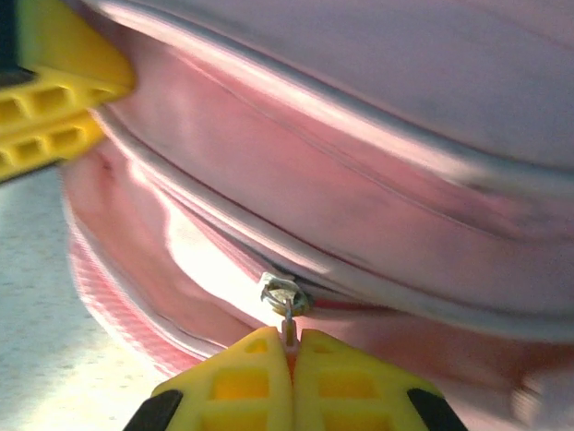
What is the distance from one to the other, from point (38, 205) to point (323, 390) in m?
0.283

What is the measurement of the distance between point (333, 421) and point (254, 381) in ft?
0.064

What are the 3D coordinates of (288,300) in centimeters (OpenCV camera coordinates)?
(0.0, 2.3, 9.7)

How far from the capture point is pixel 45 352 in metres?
0.245

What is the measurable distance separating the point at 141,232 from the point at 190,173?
3.7 cm

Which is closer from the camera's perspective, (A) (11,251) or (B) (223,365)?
(B) (223,365)

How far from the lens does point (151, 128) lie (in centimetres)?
11.9

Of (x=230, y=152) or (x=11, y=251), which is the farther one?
(x=11, y=251)

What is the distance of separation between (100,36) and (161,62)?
23 mm

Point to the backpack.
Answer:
(380, 185)

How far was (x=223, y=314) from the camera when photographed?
0.405ft

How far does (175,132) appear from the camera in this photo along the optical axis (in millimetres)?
115

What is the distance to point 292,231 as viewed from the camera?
10.2 cm

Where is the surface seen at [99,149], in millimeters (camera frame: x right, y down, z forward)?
(-73, -25, 139)

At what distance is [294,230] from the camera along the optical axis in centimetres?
10.2

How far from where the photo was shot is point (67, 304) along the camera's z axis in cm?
24.6

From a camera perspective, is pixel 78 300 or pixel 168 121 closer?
pixel 168 121

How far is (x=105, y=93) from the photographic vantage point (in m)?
0.119
